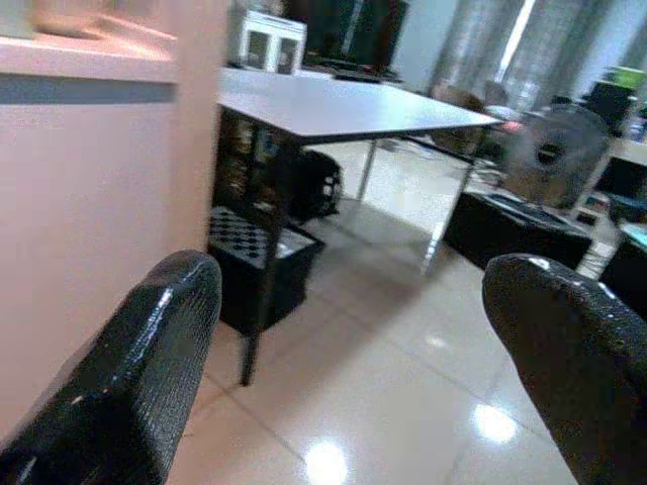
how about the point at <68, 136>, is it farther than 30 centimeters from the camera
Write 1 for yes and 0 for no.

1

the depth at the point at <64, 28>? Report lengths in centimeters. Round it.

roughly 64 centimeters

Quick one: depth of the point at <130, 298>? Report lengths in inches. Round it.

roughly 3 inches

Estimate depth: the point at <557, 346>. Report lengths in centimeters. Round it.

roughly 8 centimeters

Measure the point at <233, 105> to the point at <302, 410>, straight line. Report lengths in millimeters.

roughly 719 millimeters

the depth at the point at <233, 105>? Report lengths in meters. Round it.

roughly 0.82 meters

